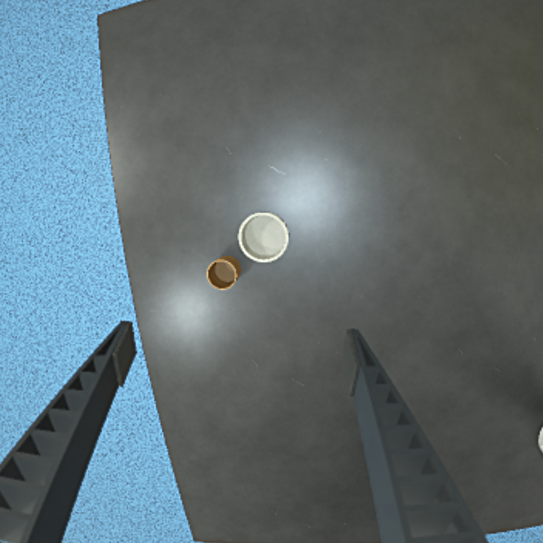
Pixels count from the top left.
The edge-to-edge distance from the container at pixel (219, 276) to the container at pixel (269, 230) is 19 mm.
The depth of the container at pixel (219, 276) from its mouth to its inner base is 31 mm.
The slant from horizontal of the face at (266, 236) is 0 degrees.
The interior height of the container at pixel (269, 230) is 20 mm.
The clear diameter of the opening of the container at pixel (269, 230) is 54 mm.
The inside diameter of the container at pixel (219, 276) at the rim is 35 mm.
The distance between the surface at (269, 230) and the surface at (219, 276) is 90 mm.
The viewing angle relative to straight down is 15 degrees.
